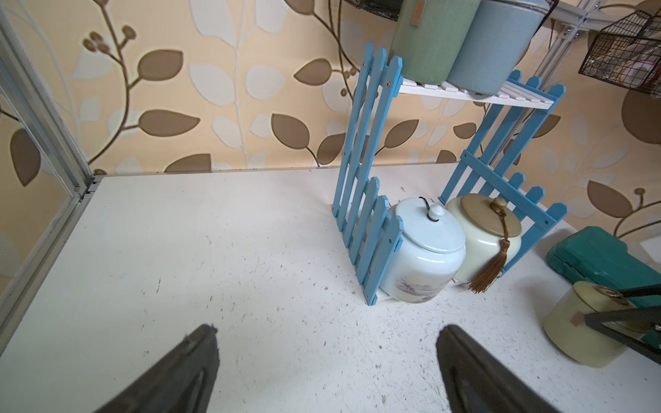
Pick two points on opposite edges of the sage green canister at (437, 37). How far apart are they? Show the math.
Real size: about 7.3 cm
Edge pixels: (396, 27), (461, 44)
Size in the image = sqrt((461 - 396)^2 + (44 - 27)^2) = 67 px
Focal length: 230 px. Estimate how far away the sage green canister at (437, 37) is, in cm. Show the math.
Depth = focal length * real size / size in the image = 230 * 7.3 / 67 = 25.1 cm
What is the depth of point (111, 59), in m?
0.384
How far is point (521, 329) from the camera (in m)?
0.378
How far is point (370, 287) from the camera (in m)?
0.345
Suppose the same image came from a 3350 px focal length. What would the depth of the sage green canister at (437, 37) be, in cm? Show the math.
Depth = focal length * real size / size in the image = 3350 * 7.3 / 67 = 365.0 cm
